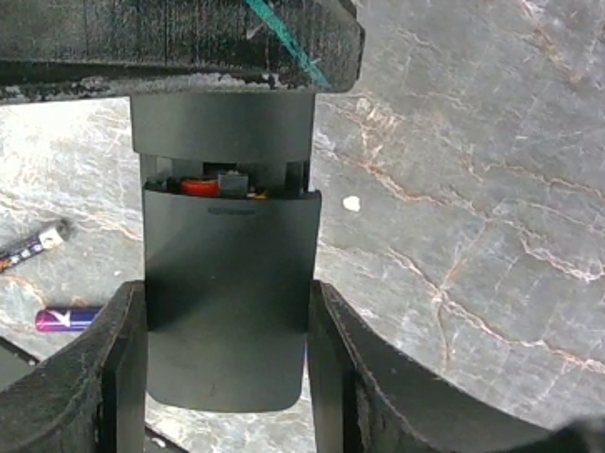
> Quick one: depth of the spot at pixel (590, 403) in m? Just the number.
0.306
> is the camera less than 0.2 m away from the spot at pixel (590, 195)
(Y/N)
N.
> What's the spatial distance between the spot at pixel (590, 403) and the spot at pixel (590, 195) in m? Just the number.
0.098
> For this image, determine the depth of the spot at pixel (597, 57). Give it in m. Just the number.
0.258
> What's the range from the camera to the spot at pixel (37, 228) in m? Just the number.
0.285
